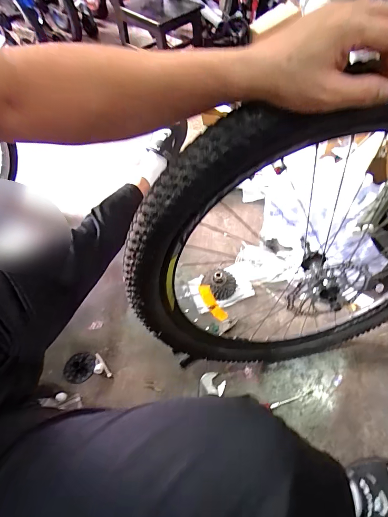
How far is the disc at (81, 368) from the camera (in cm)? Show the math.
Edge pixels: (63, 368), (94, 368)
Real span ~ 7.9 cm
Span in pixels = 94 - 63 = 31 px
Focal length ~ 300 px
Depth = focal length * real span / span in pixels = 300 * 7.9 / 31 = 76.5 cm
